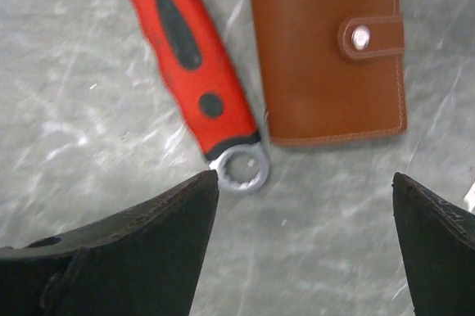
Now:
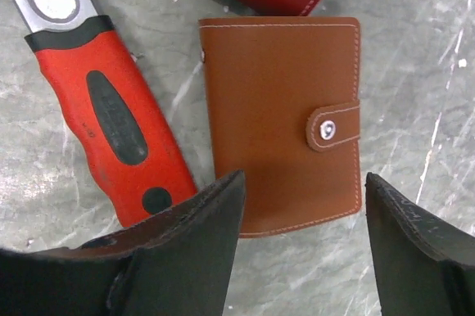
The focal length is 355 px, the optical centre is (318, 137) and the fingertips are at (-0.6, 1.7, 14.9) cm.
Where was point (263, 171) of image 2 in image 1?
[299, 79]
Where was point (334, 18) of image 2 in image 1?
out of view
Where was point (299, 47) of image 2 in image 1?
out of view
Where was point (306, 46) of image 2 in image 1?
out of view
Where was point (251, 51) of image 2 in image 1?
out of view
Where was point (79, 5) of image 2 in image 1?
out of view
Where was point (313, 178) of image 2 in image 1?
[349, 90]
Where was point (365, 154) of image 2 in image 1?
[421, 82]
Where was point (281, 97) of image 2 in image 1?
[312, 5]
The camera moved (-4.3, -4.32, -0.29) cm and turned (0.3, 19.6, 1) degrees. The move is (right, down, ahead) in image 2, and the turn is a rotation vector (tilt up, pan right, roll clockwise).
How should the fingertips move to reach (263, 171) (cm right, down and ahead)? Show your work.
In image 1: (299, 79)
Lens distortion: small
Corrected for the turn = (299, 79) rotated by (-0.3, -19.6, -1) degrees = (169, 78)
Parallax in x = 169 - 263 = -94 px
Pixels from centre = 169 - 318 = -149 px
Depth = (focal length * move right - pixels from centre * move ahead) / parallax = (355 * (-4.3) - (-149) * (-0.29)) / (-94) = (-1526.5 - 43.21) / (-94) = -1569.71 / (-94) = 16.7 cm
Right of the camera = (x - centre x) * depth / focal length = (263 - 318) * 16.7 / 355 = -2.6 cm
Down from the camera = (y - centre y) * depth / focal length = (171 - 137) * 16.7 / 355 = 1.6 cm
From the fingertips = (right, down, depth) - fingertips = (-2.6, 1.6, 16.7) - (-0.6, 1.7, 14.9) = (-2.0, -0.1, 1.8) cm
If I closed now, would that point be between the fingertips? maybe
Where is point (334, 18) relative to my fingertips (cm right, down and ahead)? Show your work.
In image 1: out of view, so can't triangulate
Depth ~ 16.4 cm
Right of the camera = (x - centre x) * depth / focal length = (334 - 318) * 16.4 / 355 = 0.7 cm
Down from the camera = (y - centre y) * depth / focal length = (18 - 137) * 16.4 / 355 = -5.5 cm
From the fingertips = (right, down, depth) - fingertips = (0.7, -5.5, 16.4) - (-0.6, 1.7, 14.9) = (1.3, -7.2, 1.5) cm
If I closed now, would that point be between the fingertips? no
